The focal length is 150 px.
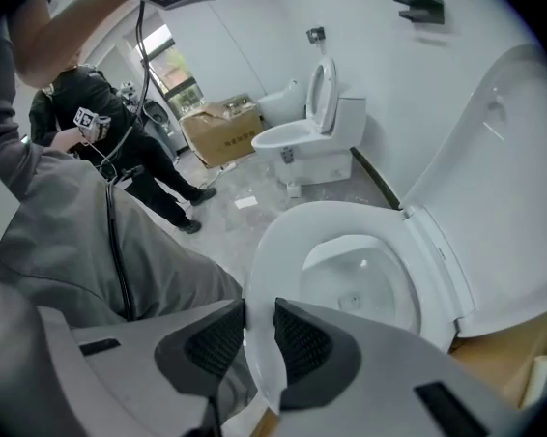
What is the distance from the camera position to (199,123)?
1208 mm

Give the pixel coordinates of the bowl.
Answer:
[364,277]

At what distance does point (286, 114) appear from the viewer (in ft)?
5.331

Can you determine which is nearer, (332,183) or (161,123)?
(332,183)

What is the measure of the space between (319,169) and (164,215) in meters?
1.208

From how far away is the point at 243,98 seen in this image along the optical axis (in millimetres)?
1591

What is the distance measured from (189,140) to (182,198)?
24.67 inches

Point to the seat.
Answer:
[275,234]

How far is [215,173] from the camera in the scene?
150.6 cm

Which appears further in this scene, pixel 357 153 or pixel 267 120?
pixel 267 120

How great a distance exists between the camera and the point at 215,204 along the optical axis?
3.962 ft

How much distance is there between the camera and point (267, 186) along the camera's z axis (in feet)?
3.945

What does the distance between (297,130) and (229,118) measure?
77.9 centimetres

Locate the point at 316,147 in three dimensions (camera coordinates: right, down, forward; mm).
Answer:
(264, -431, 836)

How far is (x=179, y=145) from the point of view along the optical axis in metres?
2.159

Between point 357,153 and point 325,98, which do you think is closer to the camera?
point 325,98

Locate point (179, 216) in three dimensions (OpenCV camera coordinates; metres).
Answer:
(-0.753, -0.027, 1.036)

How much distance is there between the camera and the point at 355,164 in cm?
114.5

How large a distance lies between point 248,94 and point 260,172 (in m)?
1.546
